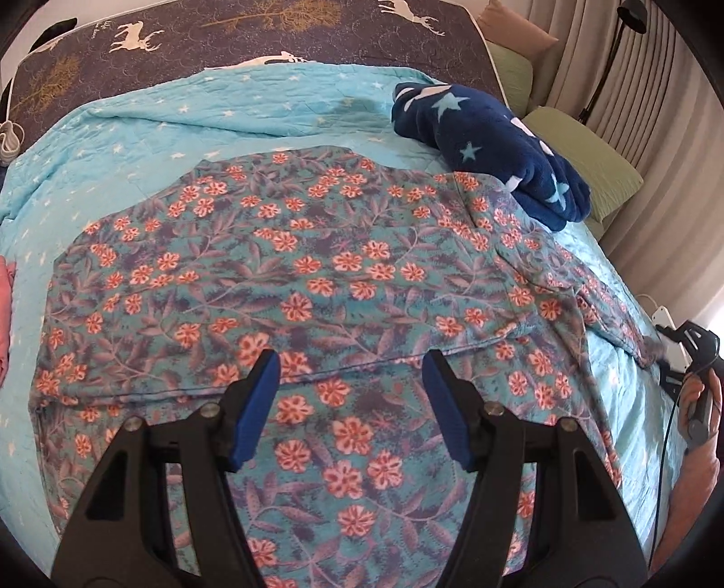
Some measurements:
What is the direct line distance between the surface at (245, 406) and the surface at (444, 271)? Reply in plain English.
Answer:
It's about 6.5 inches.
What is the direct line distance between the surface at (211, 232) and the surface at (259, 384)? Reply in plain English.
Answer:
It's about 6.2 inches.
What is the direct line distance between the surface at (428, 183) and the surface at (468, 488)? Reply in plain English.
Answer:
It's about 10.4 inches.
